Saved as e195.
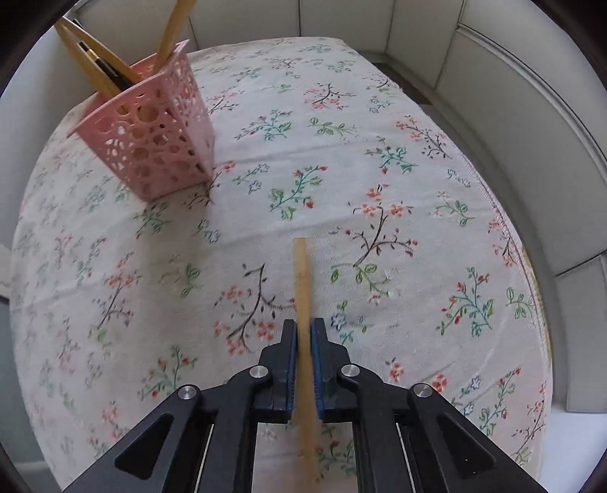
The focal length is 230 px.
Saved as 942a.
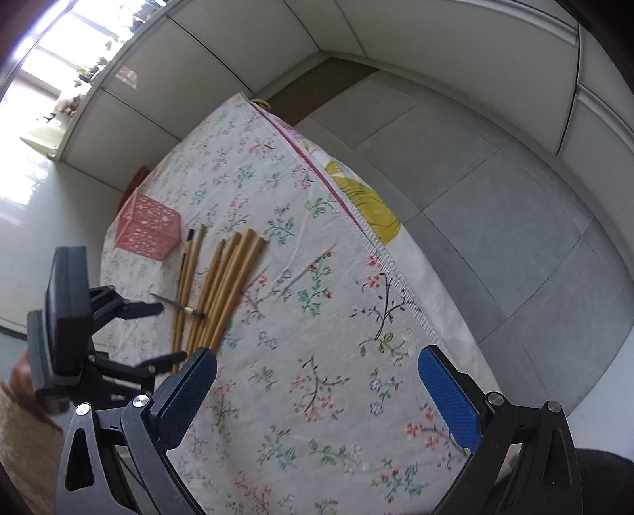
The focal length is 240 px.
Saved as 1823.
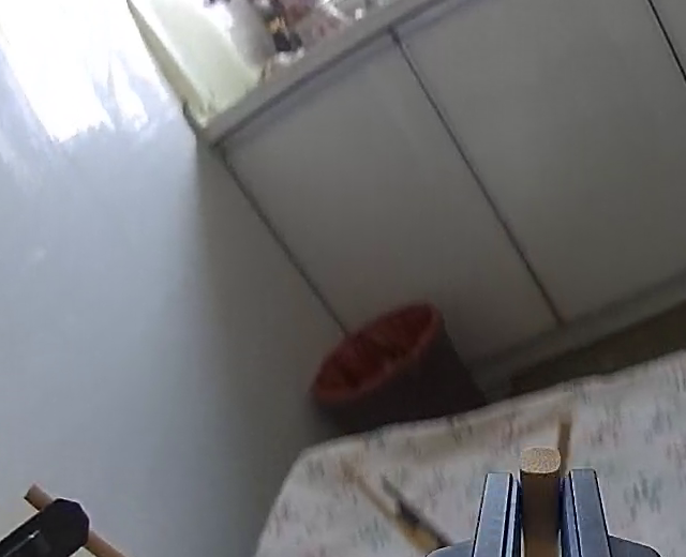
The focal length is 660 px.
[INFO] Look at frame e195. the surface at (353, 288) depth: 13.1 cm
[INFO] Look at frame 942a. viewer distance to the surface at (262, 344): 21.4 cm
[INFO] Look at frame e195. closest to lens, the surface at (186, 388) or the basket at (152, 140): The surface at (186, 388)
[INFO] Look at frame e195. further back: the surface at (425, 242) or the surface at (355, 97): The surface at (355, 97)
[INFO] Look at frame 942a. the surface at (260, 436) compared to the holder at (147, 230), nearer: The surface at (260, 436)
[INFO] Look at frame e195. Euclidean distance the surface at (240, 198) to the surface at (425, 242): 12.9 cm
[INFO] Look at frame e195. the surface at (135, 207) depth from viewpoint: 15.9 cm
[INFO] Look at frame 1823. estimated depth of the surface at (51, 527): 20.2 cm
